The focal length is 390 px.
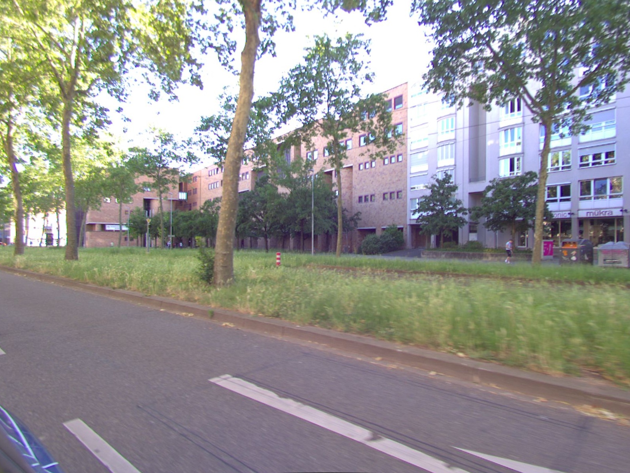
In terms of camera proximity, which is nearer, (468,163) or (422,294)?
(422,294)

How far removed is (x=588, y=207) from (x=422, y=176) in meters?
17.6

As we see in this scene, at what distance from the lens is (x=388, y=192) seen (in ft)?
162

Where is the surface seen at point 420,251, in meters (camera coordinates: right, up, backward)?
(11.89, -1.64, -43.82)

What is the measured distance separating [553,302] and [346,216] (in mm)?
51051

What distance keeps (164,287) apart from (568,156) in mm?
34685

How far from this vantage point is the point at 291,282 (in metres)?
10.2

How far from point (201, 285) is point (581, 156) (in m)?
34.0

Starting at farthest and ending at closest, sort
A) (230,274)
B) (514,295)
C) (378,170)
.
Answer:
(378,170)
(230,274)
(514,295)

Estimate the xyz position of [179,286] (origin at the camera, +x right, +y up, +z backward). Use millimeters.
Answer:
(-3508, -1267, -10336)

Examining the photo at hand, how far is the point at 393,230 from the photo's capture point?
4613cm

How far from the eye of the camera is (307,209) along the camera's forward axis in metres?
40.9

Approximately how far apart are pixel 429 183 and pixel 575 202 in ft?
50.1

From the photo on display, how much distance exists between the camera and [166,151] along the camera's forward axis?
128 feet

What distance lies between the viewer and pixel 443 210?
125 ft

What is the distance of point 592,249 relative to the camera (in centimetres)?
2293

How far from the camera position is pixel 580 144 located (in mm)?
31444

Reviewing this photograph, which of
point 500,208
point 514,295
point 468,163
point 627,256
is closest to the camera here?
point 514,295

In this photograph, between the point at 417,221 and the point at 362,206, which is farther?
the point at 362,206

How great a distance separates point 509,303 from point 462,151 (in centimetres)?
3766

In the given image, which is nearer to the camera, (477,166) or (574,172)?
(574,172)

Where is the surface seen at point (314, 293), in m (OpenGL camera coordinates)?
(0.00, -1.14, -8.07)

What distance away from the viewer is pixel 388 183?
49.3 meters
